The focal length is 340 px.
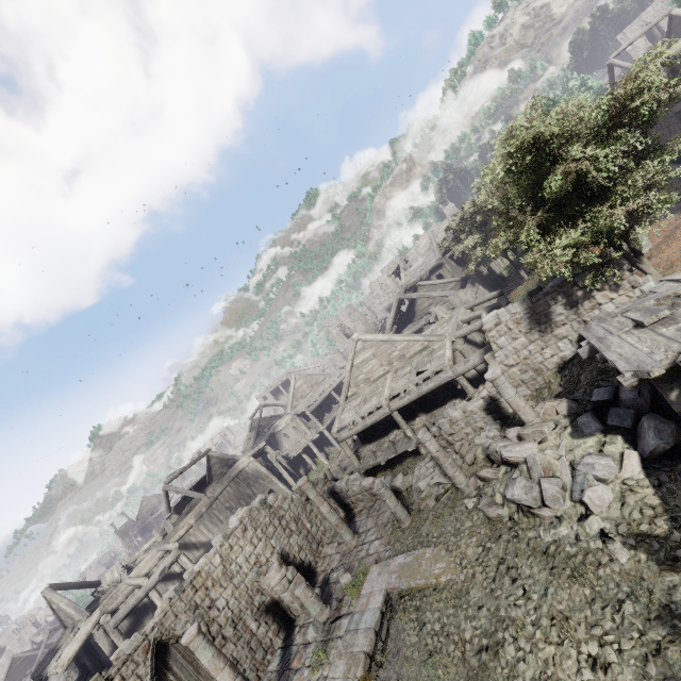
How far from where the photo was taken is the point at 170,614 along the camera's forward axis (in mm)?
12352

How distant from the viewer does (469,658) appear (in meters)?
8.27

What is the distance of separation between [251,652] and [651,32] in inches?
3365

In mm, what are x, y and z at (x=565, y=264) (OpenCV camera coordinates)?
(6553, -2215, 9914)

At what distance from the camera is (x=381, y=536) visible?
1538 centimetres

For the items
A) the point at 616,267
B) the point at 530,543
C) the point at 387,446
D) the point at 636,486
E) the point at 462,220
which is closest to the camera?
the point at 636,486

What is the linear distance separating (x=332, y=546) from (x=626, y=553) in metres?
13.8

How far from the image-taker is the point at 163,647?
39.1 feet

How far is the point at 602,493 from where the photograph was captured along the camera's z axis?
7.98 m

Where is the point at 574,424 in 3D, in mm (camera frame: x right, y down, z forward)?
(6865, 2455, 10008)

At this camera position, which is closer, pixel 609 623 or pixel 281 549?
pixel 609 623

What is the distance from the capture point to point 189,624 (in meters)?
12.5

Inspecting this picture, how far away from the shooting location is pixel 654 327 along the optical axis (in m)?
7.21

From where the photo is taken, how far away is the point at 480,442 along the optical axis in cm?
1366

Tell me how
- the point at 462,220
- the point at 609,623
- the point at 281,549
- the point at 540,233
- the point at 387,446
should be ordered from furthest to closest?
the point at 462,220, the point at 387,446, the point at 281,549, the point at 540,233, the point at 609,623

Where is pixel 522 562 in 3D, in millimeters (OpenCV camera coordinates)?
(4727, 5747, 8820)

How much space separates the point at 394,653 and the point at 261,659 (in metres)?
6.54

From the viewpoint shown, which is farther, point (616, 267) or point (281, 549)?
point (281, 549)

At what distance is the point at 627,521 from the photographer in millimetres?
7445

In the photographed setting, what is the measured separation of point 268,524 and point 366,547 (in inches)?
191

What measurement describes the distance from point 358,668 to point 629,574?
25.3 ft

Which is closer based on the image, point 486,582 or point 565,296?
point 486,582

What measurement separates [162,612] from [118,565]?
54.2 feet
